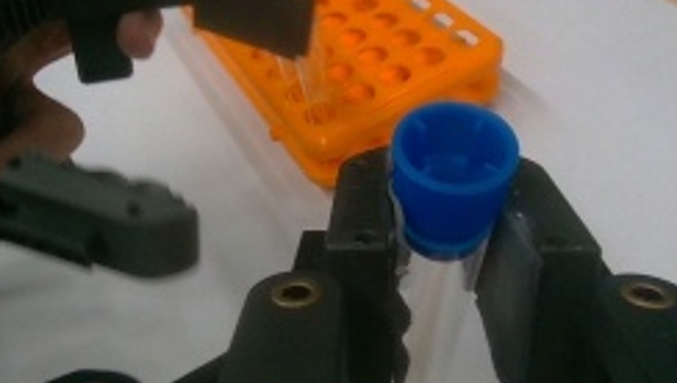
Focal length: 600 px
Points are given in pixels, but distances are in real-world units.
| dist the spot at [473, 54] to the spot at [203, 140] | 173 millimetres |
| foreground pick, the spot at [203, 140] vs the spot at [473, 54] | the spot at [473, 54] |
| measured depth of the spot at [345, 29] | 350 millimetres |
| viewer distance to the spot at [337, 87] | 318 millimetres |
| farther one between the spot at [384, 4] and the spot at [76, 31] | the spot at [384, 4] |
